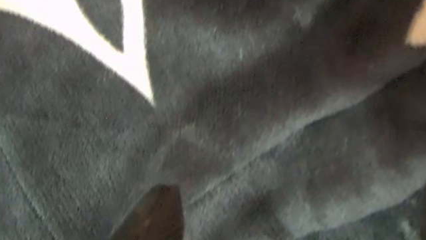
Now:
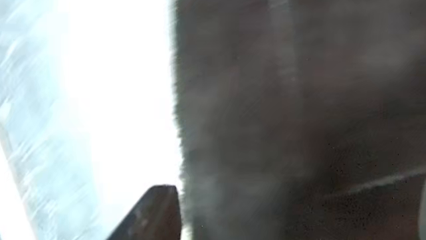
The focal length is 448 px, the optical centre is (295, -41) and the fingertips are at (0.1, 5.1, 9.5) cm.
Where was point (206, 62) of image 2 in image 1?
out of view
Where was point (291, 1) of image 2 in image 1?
[18, 169]
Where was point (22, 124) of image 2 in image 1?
out of view
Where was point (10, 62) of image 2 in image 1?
out of view
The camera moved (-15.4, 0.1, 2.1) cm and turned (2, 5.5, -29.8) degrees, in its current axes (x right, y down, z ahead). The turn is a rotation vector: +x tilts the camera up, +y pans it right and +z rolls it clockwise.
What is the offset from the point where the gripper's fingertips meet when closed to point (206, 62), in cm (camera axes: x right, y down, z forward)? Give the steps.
Match in image 1: out of view, so can't triangulate
Depth by eye: about 15.0 cm
Right of the camera: about -3.0 cm
Down from the camera: about 3.2 cm
From the fingertips = (right, down, depth) - fingertips = (-3.0, 3.2, 15.0) - (0.1, 5.1, 9.5) = (-3.1, -1.9, 5.5) cm
If I closed now, would that point be between the fingertips? no
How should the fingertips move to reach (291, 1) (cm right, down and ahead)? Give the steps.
Match in image 1: (18, 169)
Lens distortion: small
With the camera's turn undone = (18, 169) rotated by (-2, -5.5, 29.8) degrees = (-128, 12)
Parallax in x = -128 - 291 = -419 px
Pixels from centre = -128 - 295 = -423 px
Depth = (focal length * move right - pixels from centre * move ahead) / parallax = (448 * (-15.4) - (-423) * 2.1) / (-419) = (-6899.2 - (-888.3)) / (-419) = -6010.9 / (-419) = 14.3 cm
Right of the camera = (x - centre x) * depth / focal length = (291 - 295) * 14.3 / 448 = -0.1 cm
Down from the camera = (y - centre y) * depth / focal length = (1 - (-41)) * 14.3 / 448 = 1.3 cm
From the fingertips = (right, down, depth) - fingertips = (-0.1, 1.3, 14.3) - (0.1, 5.1, 9.5) = (-0.2, -3.8, 4.8) cm
If I closed now, would that point be between the fingertips? no
